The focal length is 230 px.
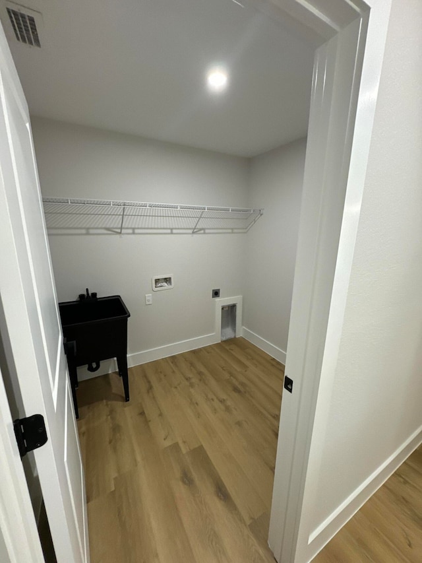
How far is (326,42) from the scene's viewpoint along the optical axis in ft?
2.00

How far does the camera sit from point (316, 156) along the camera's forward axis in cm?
67

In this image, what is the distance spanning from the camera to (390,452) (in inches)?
54.9

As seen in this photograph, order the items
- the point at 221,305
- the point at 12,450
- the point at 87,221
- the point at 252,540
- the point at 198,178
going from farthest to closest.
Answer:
the point at 221,305 → the point at 198,178 → the point at 87,221 → the point at 252,540 → the point at 12,450

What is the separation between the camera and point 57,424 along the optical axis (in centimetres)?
66

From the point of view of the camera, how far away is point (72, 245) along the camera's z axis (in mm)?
2004

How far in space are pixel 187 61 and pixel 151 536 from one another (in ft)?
7.64

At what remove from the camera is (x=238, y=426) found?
178 centimetres

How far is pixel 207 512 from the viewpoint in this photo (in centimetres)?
124

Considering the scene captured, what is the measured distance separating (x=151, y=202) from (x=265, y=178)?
4.18 ft

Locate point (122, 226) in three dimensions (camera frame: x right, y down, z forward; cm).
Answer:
(-82, -52, 216)

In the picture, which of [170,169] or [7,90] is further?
[170,169]

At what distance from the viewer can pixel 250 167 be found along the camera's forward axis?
2732 millimetres

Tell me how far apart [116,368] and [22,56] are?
7.71 ft

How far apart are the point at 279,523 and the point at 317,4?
1.78m

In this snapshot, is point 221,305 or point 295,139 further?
point 221,305

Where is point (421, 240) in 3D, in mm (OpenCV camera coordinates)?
(865, -168, 951)

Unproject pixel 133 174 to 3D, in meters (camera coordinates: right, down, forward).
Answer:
(-0.71, -0.98, 2.12)

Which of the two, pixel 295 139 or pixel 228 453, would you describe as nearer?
pixel 228 453

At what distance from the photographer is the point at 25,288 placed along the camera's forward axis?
47cm

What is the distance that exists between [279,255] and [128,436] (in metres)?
2.11

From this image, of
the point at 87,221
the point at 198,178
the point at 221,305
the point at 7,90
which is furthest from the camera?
the point at 221,305

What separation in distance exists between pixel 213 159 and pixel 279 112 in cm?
100
